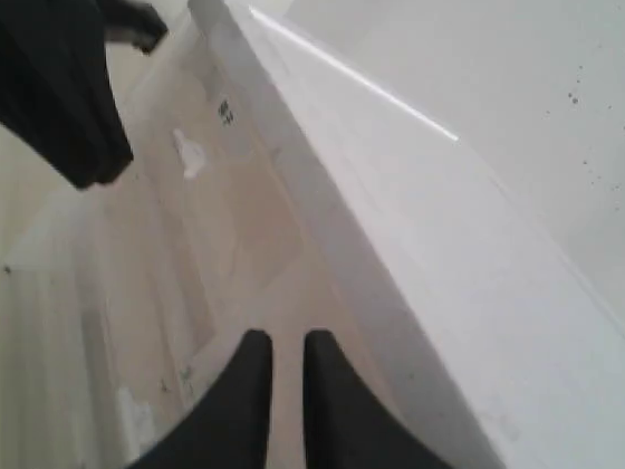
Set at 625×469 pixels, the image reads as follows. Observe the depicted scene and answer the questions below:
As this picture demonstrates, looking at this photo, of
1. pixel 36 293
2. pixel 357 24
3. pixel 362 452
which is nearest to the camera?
pixel 362 452

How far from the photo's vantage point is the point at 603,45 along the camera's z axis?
1.806 feet

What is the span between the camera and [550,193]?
1.858 feet

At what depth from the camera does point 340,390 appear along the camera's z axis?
92mm

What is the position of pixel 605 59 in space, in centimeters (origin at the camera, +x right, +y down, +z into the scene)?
(28.7, -17.1, 54.8)

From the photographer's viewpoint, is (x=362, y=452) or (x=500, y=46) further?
(x=500, y=46)

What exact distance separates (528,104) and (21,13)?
52.5cm

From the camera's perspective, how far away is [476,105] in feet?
2.08

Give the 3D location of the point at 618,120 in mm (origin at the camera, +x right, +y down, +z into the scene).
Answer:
(290, -109, 531)

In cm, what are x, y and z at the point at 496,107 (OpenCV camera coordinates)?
(20.4, -14.1, 61.8)

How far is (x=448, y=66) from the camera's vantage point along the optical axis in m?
0.67

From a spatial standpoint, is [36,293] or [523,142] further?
[523,142]

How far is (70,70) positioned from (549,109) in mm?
510

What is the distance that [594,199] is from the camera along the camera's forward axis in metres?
0.54

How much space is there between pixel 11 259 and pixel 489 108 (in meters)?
0.50

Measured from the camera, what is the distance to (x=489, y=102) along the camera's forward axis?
2.047 ft

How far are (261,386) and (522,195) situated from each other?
1.792ft

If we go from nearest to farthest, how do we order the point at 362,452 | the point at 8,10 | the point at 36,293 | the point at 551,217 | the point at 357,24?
the point at 362,452, the point at 8,10, the point at 36,293, the point at 551,217, the point at 357,24

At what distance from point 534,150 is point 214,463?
58.1 centimetres

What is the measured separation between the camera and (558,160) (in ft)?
1.85

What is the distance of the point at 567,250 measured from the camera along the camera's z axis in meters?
0.55

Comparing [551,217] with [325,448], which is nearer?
[325,448]

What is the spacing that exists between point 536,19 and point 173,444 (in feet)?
2.11
